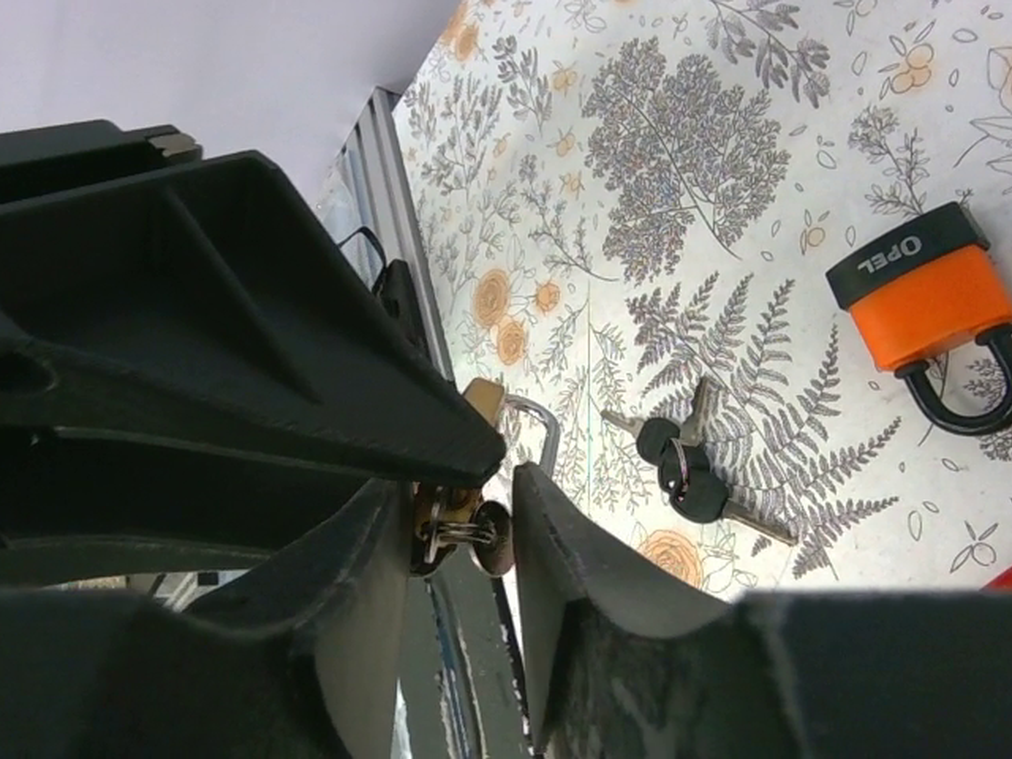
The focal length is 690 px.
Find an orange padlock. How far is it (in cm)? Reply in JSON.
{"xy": [919, 288], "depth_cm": 22.3}
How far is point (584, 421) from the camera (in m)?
0.369
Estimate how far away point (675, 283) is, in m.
0.332
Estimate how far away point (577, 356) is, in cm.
38.0
